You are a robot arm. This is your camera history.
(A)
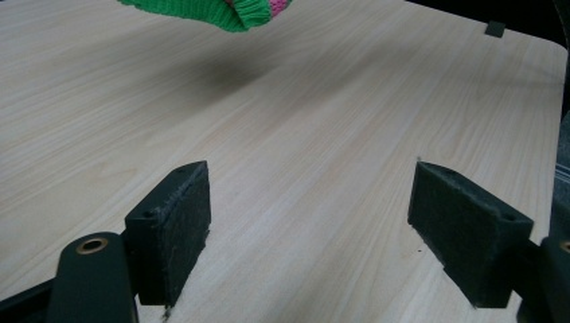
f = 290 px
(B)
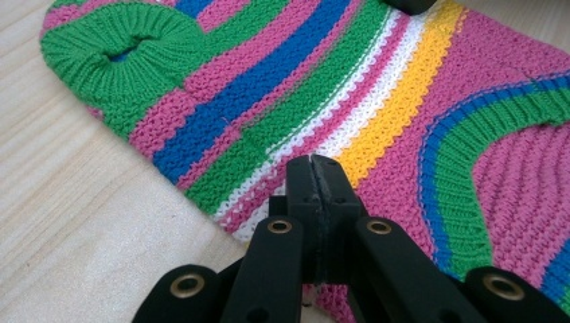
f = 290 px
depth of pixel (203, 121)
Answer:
11.7cm
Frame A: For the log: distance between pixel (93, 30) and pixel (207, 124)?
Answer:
21.3cm
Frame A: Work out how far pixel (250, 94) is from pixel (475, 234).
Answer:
21.7cm
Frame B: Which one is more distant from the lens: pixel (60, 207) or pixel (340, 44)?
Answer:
pixel (340, 44)
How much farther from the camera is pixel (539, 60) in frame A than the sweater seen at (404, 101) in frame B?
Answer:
20.1cm
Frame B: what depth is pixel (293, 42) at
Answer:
13.8cm
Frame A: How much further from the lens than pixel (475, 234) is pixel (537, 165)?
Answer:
14.8cm
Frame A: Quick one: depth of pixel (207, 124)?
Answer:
23.0cm
